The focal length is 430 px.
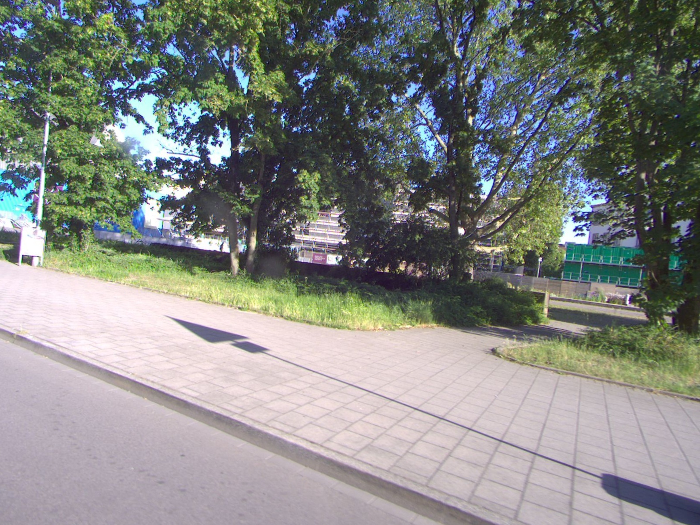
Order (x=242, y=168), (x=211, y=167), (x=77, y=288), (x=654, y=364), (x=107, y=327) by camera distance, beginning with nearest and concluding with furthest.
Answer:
(x=107, y=327)
(x=654, y=364)
(x=77, y=288)
(x=242, y=168)
(x=211, y=167)

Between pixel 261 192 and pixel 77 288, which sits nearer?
pixel 77 288

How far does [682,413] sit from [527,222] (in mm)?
25872

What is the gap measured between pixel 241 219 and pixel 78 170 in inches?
262

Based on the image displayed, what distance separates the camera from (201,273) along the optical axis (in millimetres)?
18021

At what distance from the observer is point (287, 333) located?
8085mm

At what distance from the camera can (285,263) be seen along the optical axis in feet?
63.7

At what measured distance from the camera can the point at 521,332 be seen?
12.2 m

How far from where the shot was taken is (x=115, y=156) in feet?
48.0

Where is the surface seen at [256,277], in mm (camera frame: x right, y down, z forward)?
(-3499, 532, 16026)

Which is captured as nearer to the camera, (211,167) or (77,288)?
(77,288)

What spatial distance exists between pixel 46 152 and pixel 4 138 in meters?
3.06

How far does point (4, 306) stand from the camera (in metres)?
7.26

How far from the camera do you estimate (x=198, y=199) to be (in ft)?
60.4

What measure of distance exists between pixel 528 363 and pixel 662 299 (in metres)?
3.66

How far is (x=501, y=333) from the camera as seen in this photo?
1166 centimetres

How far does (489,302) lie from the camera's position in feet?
45.8

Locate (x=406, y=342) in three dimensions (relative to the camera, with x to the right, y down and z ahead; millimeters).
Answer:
(1129, 1538, 8758)

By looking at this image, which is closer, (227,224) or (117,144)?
(117,144)

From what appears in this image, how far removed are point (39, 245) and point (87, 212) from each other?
6.74 feet

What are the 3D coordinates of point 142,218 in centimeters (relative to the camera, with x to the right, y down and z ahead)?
(-2960, -606, 6053)

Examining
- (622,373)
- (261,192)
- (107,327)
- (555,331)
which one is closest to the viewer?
(107,327)

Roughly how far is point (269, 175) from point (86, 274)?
766 centimetres
